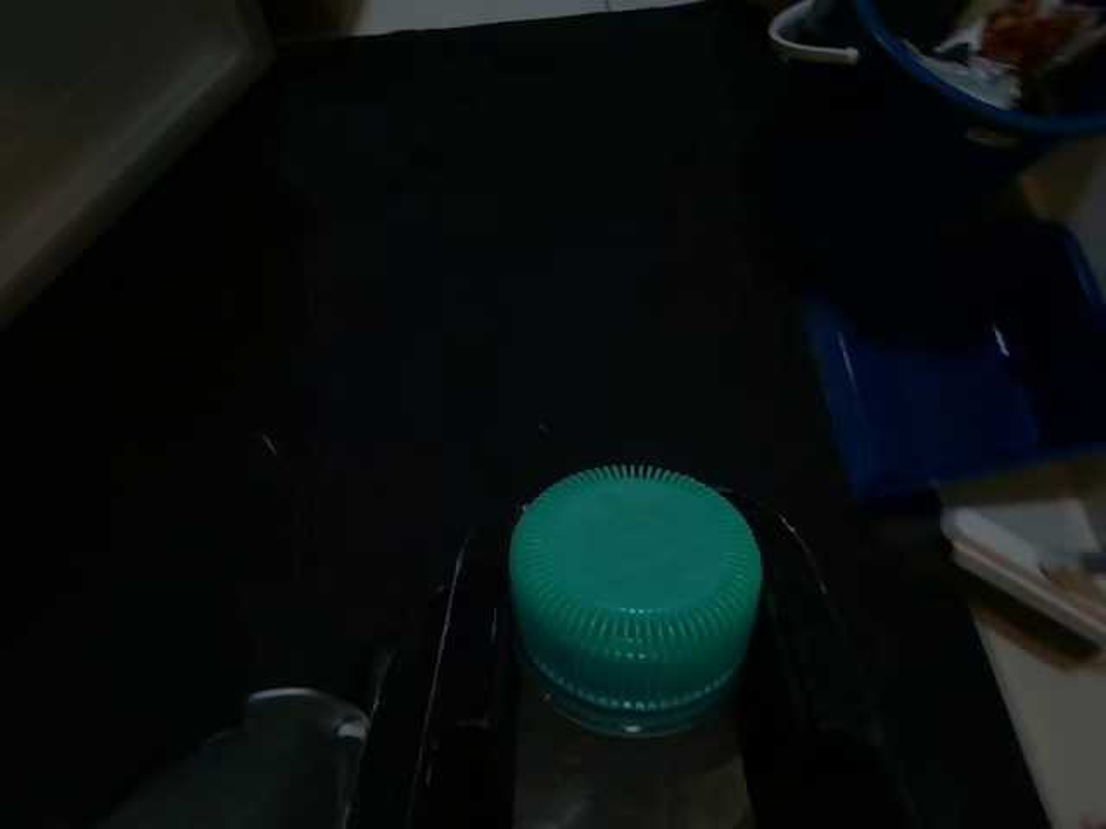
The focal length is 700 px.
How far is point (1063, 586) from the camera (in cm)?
63.6
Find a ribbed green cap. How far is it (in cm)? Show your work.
Position in the image: (635, 565)
Endpoints: (513, 572), (756, 606)
Apparent size = sqrt((756 - 513)^2 + (606 - 572)^2) = 245 px
True size ≈ 2.4 cm
Distance = focal length * true size / apparent size = 700 * 2.4 / 245 = 6.9 cm
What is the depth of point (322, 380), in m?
0.693
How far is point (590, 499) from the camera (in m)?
0.078
